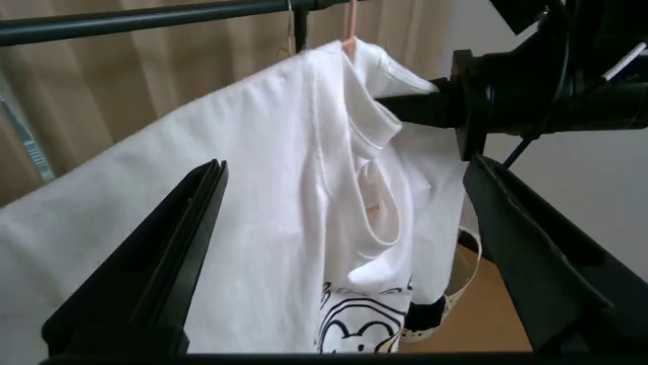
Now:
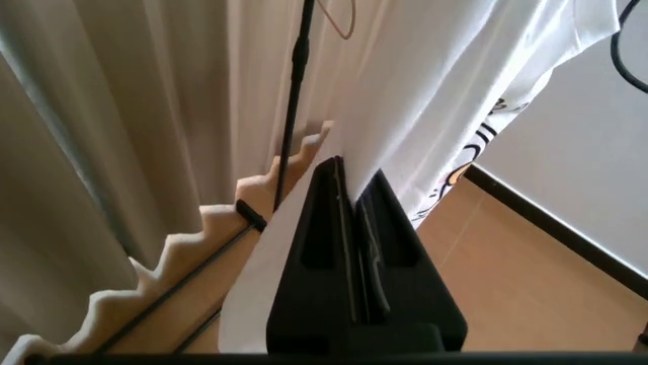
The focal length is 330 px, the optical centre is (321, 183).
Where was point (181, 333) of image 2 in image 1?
out of view
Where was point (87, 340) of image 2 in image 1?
out of view
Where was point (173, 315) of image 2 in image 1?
out of view
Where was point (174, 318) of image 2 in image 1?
out of view
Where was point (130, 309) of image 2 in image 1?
out of view
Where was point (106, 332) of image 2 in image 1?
out of view
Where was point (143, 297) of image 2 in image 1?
out of view
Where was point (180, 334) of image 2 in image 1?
out of view
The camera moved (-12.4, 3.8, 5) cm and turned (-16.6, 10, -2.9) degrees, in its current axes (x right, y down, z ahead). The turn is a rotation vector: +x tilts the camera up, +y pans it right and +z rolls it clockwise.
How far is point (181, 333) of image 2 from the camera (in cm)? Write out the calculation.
Same point in image 1: out of view, so can't triangulate
Estimated depth ~ 102.9 cm
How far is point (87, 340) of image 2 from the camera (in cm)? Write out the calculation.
Same point in image 1: out of view, so can't triangulate
Estimated depth ~ 96.3 cm
